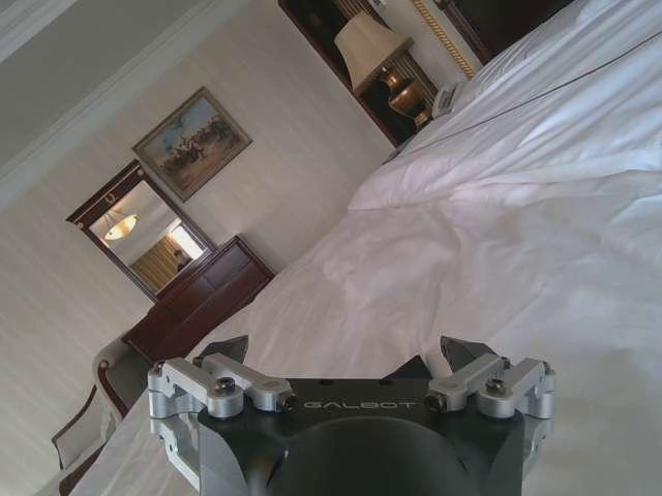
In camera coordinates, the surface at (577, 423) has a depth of 0.23 m.
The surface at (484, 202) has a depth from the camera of 0.67 m.
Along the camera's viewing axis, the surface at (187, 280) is 3.07 m out.
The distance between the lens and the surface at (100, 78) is 3.15 m.
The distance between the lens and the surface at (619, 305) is 0.27 m.
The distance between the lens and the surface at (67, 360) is 3.40 m.
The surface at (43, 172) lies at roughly 3.28 m from the camera.
